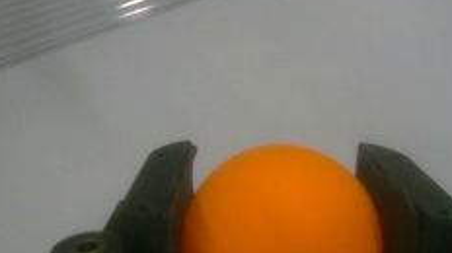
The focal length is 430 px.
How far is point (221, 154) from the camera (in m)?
0.21
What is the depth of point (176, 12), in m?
0.27
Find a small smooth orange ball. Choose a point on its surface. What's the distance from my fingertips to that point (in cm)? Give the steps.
Where the fingertips would meet: at (268, 170), depth ≈ 11.2 cm
Small smooth orange ball: at (283, 238), depth ≈ 7.3 cm
Forward = object depth - fingertip depth = 7.3 - 11.2 = -3.9 cm
Right of the fingertips ≈ 0.0 cm
Down from the fingertips ≈ 1.0 cm
Straight-line distance = √(forward² + right² + down²) = √((-3.9)² + 0.0² + 1.0²) = 4.0 cm
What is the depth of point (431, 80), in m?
0.24
